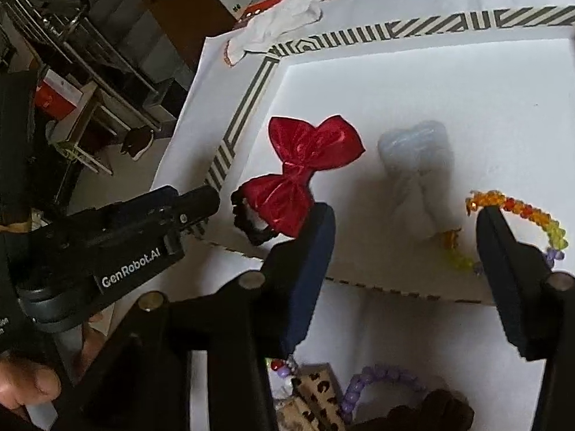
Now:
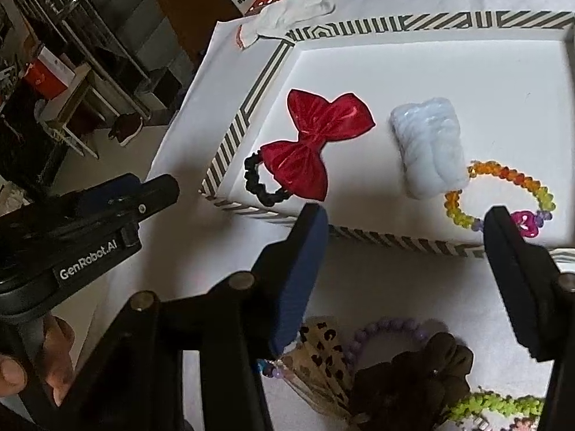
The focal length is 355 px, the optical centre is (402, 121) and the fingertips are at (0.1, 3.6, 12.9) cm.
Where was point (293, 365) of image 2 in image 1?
[285, 420]
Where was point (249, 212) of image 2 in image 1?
[238, 251]
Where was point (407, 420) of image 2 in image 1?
out of view
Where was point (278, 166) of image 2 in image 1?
[263, 202]
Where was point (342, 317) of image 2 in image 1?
[336, 363]
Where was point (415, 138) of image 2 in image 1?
[404, 172]
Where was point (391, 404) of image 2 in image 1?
out of view
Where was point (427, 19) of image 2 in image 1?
[417, 25]
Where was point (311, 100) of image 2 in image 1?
[294, 126]
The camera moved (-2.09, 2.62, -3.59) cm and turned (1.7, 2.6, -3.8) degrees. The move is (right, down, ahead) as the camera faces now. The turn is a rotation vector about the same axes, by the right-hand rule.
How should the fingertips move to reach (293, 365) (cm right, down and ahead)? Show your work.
In image 1: (285, 420)
Lens distortion: too large to triangulate
Depth by eye ≈ 17.3 cm
Right of the camera ≈ -6.7 cm
Down from the camera ≈ 15.1 cm
From the fingertips = (right, down, depth) - fingertips = (-6.7, 15.1, 17.3) - (0.1, 3.6, 12.9) = (-6.8, 11.5, 4.4) cm
Between the fingers? no
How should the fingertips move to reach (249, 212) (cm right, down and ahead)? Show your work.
In image 1: (238, 251)
Lens distortion: too large to triangulate
Depth by eye ≈ 27.7 cm
Right of the camera ≈ -13.1 cm
Down from the camera ≈ 7.9 cm
From the fingertips = (right, down, depth) - fingertips = (-13.1, 7.9, 27.7) - (0.1, 3.6, 12.9) = (-13.2, 4.3, 14.8) cm
Between the fingers? no
